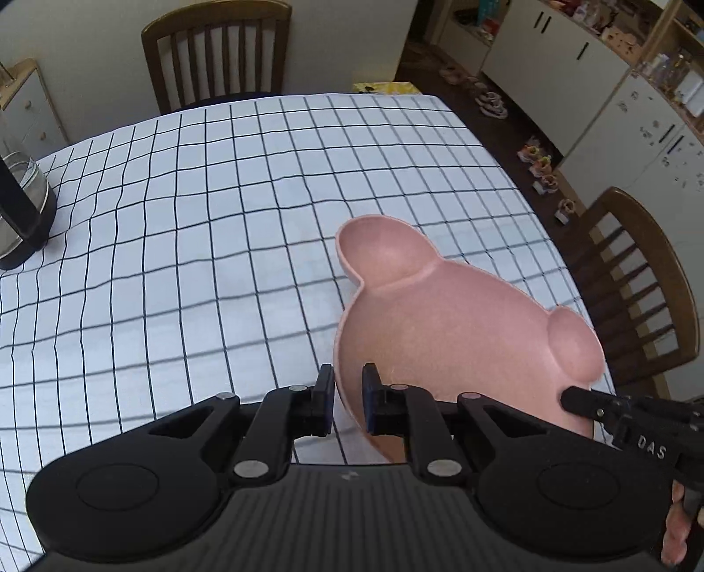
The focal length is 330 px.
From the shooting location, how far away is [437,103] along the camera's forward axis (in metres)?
0.496

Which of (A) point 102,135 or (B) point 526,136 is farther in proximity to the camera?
(B) point 526,136

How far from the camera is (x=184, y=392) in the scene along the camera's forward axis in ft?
0.800

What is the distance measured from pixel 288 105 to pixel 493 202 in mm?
324

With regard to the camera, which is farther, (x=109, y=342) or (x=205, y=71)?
(x=205, y=71)

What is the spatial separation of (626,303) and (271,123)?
852 mm

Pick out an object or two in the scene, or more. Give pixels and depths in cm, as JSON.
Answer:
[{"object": "pink bear-shaped plate", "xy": [458, 335], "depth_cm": 20.4}, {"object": "checked tablecloth", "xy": [198, 220], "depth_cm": 31.5}]

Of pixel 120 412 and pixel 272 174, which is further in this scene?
pixel 272 174

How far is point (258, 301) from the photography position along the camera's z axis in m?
0.290

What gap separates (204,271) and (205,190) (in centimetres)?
10.6

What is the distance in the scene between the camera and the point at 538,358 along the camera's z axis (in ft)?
0.688

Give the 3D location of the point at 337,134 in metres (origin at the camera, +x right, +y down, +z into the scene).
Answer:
(-0.015, -0.213, 0.408)

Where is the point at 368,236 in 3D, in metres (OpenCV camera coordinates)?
(0.013, -0.038, 0.215)

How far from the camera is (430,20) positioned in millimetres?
2062

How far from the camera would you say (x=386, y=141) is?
1.372ft

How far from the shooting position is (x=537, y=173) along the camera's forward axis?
1.625 m

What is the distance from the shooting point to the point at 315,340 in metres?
0.285

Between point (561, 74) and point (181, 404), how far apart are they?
2236mm
